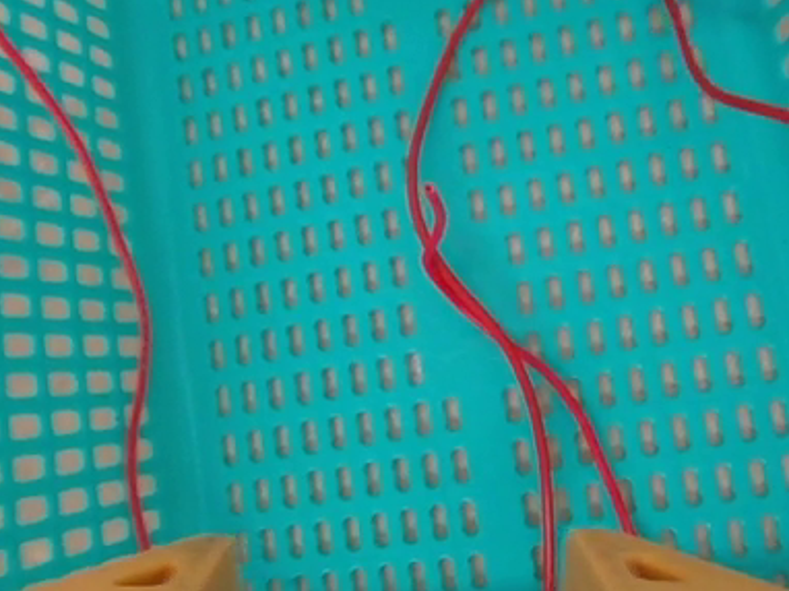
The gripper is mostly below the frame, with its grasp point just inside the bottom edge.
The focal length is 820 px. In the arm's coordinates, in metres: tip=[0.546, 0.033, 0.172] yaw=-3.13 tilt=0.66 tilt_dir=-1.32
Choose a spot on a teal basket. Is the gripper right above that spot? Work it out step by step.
Teal basket: at (9, 304)
Spot straight below the gripper: (497, 480)
Offset right in the picture ≈ -0.120 m
Offset up in the picture ≈ 0.047 m
Picture right, in the arm's axes = (cos(yaw), sin(yaw)) = (cos(-3.13), sin(-3.13)) = (-1.000, -0.012)
Picture up, in the arm's axes = (-sin(yaw), cos(yaw)) = (0.012, -1.000)
Move = offset right · picture right + offset up · picture up = -0.120 · (-1.000, -0.012) + 0.047 · (0.012, -1.000) = (0.121, -0.046) m
Target = tip + move = (0.546, 0.033) + (0.121, -0.046) = (0.667, -0.013) m
Distance to move = √(0.121² + (-0.046)²) = 0.129 m
Lined up (within 0.02 m)? 0.129 ≥ 0.02, so no
